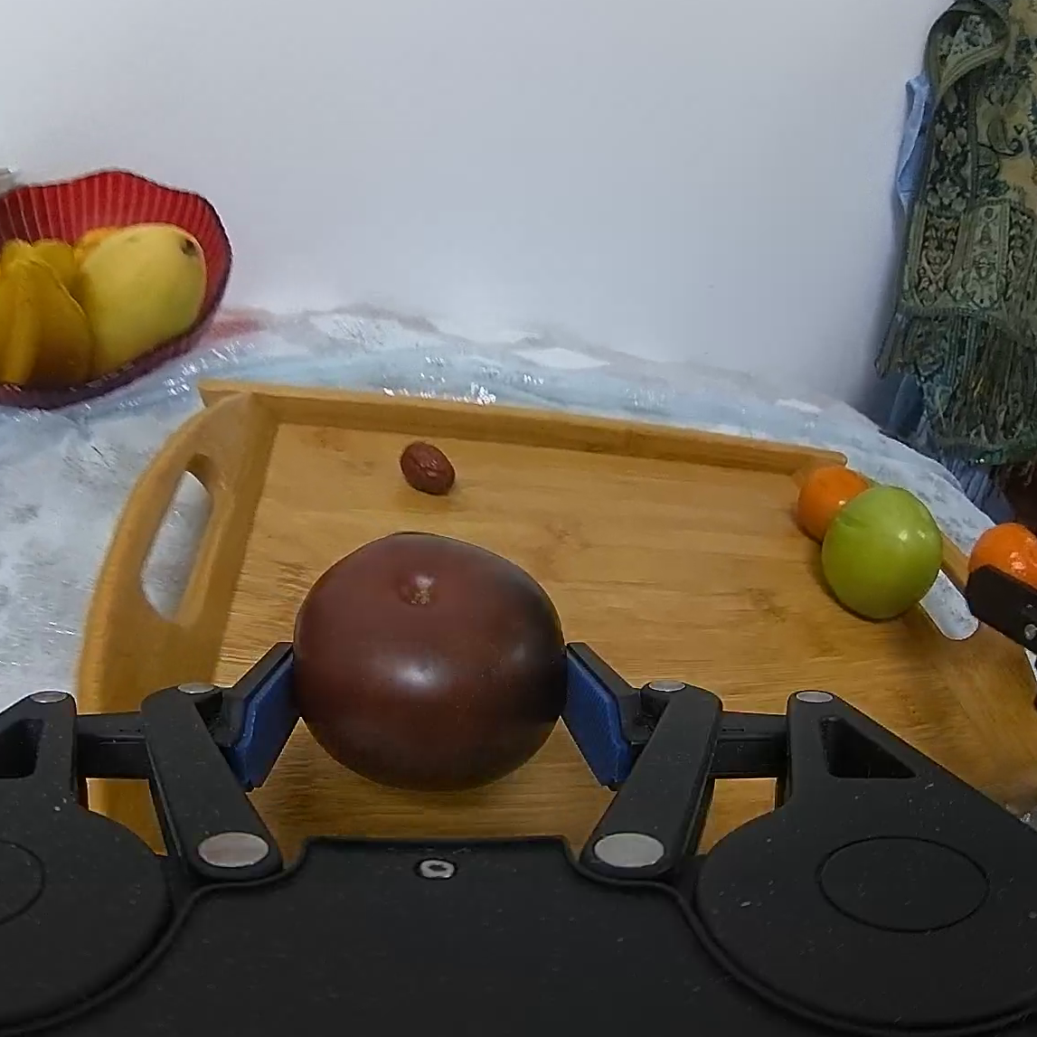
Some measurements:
Which one is more distant from the lens: the green fruit at (x=880, y=549) or the large dark purple fruit at (x=431, y=659)?
1: the large dark purple fruit
2: the green fruit
2: the green fruit
Quick one: is the large dark purple fruit at (x=431, y=659) under 90 millimeters wide?
1: Yes
2: No
1: Yes
Which one is closer to the lens, the held mandarin or the red bowl, in this image?
1: the held mandarin
2: the red bowl
1: the held mandarin
Along the viewing direction, how far away is the mango?
1: 339 millimeters
2: 225 millimeters
1: 339 millimeters
